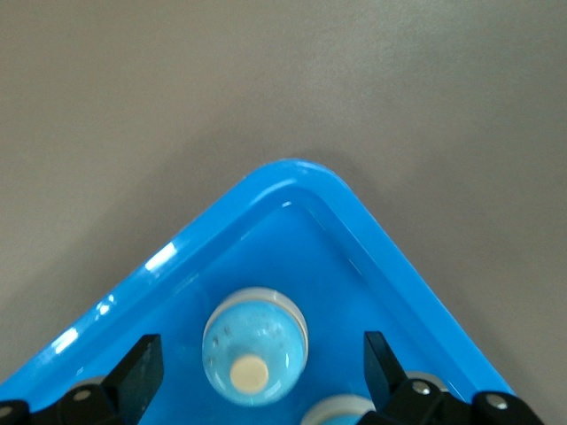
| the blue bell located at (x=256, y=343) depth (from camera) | 17.7 cm |
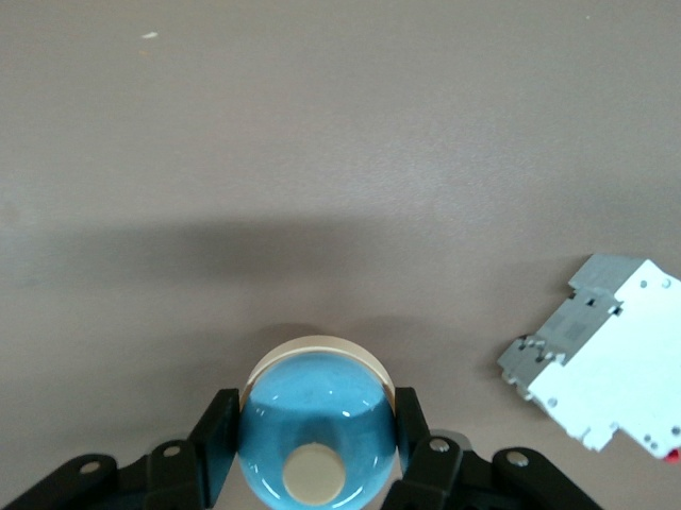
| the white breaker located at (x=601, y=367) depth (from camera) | 16.9 cm |
